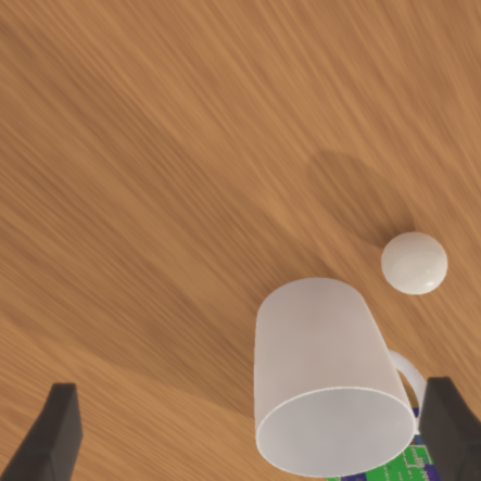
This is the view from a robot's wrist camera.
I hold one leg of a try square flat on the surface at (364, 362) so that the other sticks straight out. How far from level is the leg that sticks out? 2°
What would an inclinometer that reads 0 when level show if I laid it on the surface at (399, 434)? 89°
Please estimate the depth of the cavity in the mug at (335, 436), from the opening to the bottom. 9.2 cm
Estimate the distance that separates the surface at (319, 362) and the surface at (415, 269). 8.1 cm
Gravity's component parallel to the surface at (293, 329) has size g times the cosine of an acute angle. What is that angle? 4°
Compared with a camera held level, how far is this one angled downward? 52°
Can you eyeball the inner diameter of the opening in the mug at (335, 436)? 9.3 cm
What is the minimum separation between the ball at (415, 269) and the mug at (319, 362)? 2.7 cm
